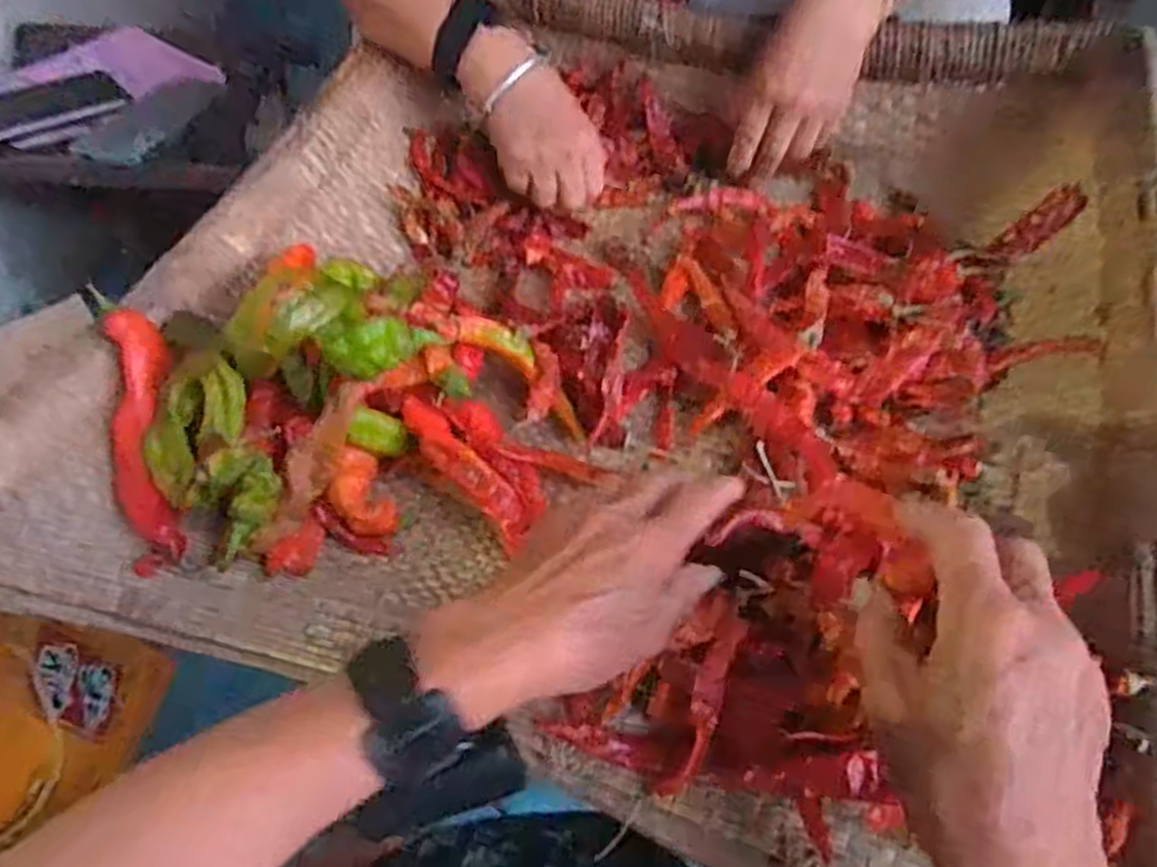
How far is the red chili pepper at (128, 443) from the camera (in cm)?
48.1
